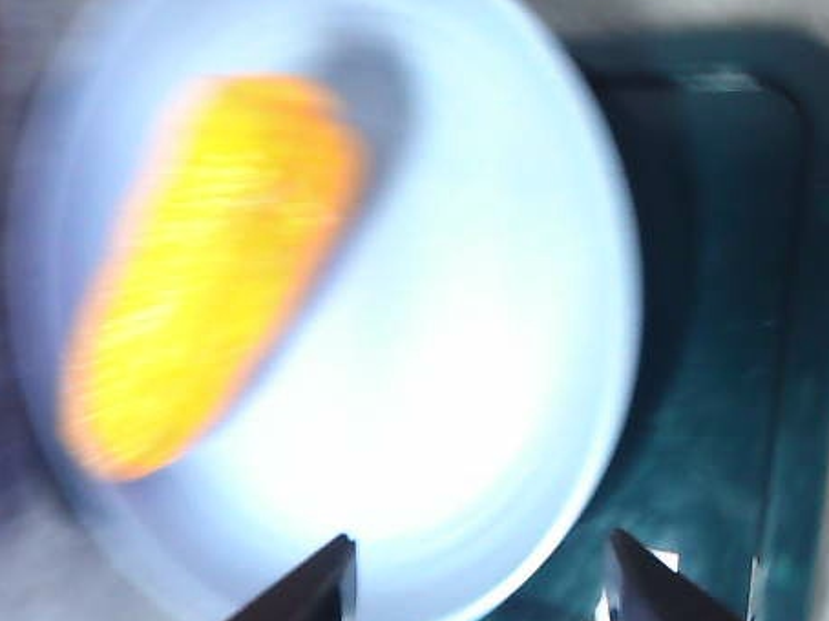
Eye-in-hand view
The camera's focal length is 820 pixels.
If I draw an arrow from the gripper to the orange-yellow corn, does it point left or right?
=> left
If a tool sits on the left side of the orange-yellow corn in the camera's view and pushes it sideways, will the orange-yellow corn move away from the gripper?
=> no
